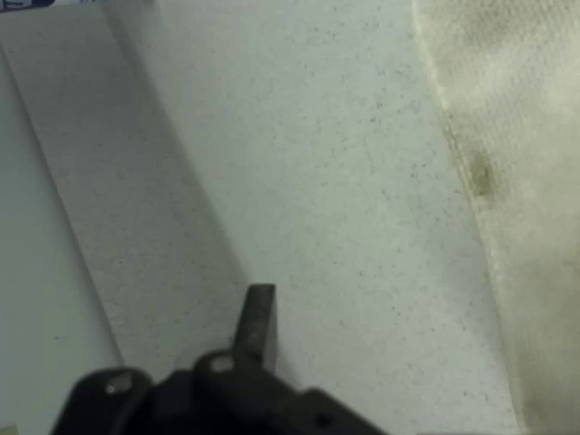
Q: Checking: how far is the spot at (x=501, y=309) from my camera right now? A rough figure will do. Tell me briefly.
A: From where the picture was taken, the spot at (x=501, y=309) is about 210 mm away.
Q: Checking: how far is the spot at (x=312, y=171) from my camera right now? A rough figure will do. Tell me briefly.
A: From where the picture was taken, the spot at (x=312, y=171) is about 307 mm away.
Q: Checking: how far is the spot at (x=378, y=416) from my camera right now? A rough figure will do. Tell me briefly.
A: From where the picture was taken, the spot at (x=378, y=416) is about 320 mm away.
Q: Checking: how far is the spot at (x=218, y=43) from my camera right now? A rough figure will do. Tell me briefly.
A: From where the picture was taken, the spot at (x=218, y=43) is about 366 mm away.
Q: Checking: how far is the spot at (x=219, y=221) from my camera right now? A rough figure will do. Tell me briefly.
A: From where the picture was taken, the spot at (x=219, y=221) is about 466 mm away.
